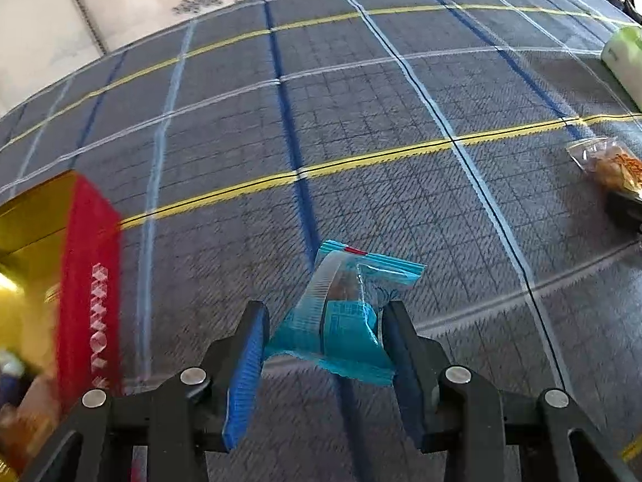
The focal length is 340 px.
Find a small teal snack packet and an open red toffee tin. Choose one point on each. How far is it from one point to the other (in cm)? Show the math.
Small teal snack packet: at (345, 312), depth ≈ 10.0 cm
Open red toffee tin: at (91, 268), depth ≈ 15.3 cm
Gap across the image ≈ 13.2 cm
Depth gap = 15.3 - 10.0 = 5.3 cm
Straight-line distance = √(gap across the image² + depth gap²) = √(13.2² + 5.3²) = 14.2 cm
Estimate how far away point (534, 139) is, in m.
0.202
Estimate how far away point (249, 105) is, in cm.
25.0
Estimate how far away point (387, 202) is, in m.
0.187
